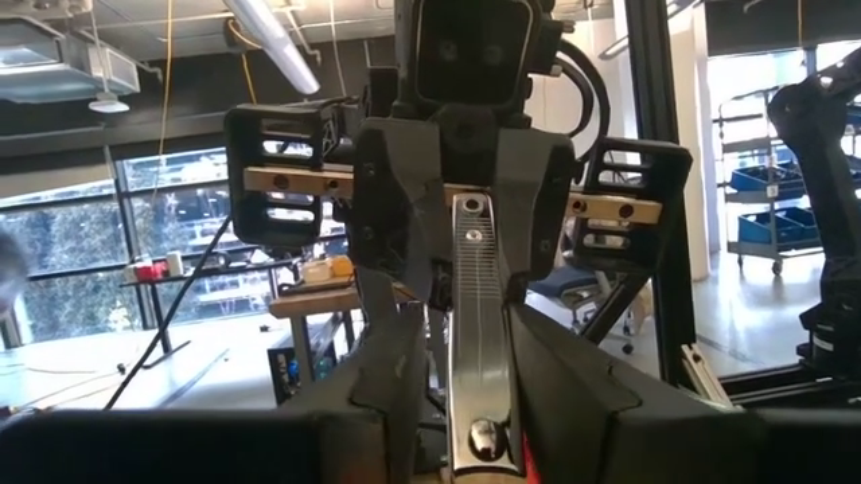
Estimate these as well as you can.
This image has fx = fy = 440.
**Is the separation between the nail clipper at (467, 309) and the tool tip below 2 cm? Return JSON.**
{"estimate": true}

